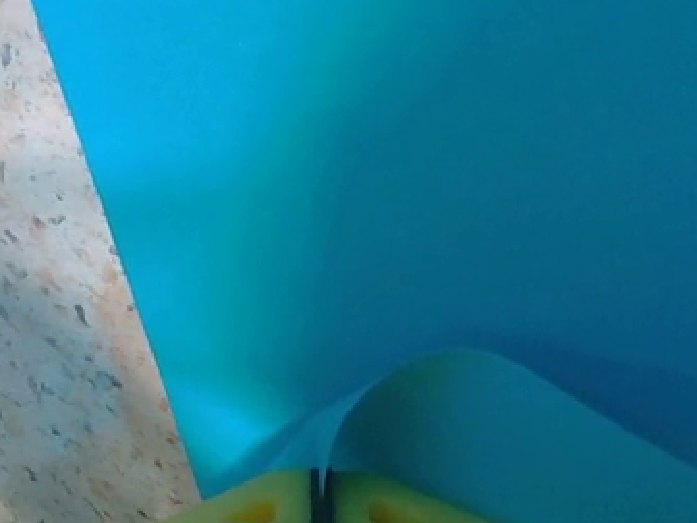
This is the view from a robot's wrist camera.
Judging from the image, how far is pixel [11, 42] from pixel [156, 256] (centimeters)? Digits only. 3.2
am i right that pixel [156, 256] is further from camera than pixel [598, 287]
Yes or no? Yes
Please tell me the depth of pixel [359, 507] as seen from the camera. I need it in centimeters. Digits only. 8.1
